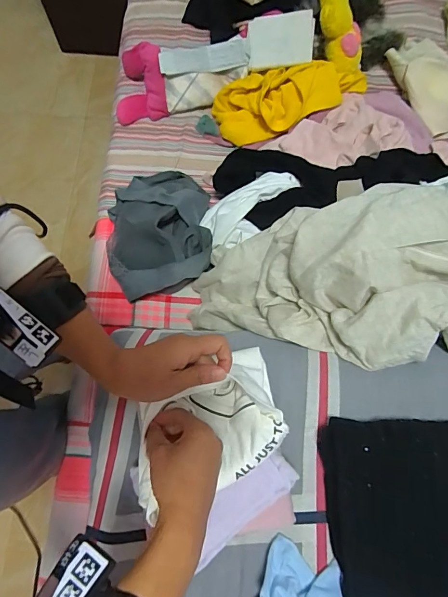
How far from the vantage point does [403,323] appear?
48.0cm

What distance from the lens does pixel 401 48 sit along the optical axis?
956 mm

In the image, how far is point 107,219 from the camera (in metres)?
0.869

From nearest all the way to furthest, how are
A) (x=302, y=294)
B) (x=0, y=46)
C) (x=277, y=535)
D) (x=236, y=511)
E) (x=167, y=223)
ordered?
(x=236, y=511), (x=277, y=535), (x=302, y=294), (x=167, y=223), (x=0, y=46)

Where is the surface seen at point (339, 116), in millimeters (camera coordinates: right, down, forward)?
(247, -390, 824)

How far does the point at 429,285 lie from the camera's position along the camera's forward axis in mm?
482

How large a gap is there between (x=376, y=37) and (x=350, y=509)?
3.351ft

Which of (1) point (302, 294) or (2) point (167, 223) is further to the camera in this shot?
(2) point (167, 223)

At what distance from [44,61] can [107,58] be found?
0.292m

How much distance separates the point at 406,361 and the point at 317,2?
2.668 feet

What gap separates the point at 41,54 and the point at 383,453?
2.033 m

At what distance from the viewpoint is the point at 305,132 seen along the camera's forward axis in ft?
2.709

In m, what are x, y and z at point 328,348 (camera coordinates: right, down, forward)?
(0.152, 0.073, 0.558)

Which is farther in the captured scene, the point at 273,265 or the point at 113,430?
the point at 273,265

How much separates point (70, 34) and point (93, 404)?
1563 mm

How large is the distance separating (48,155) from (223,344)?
1.435 meters

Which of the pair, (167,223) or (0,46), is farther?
(0,46)

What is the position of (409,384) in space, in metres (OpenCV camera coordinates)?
(0.246, 0.115, 0.512)

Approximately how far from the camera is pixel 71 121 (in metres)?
1.490

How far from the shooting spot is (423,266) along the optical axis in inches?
20.23

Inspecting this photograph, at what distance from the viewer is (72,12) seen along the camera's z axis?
1438 millimetres

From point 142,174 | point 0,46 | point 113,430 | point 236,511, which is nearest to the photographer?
point 236,511

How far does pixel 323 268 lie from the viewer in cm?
53.0
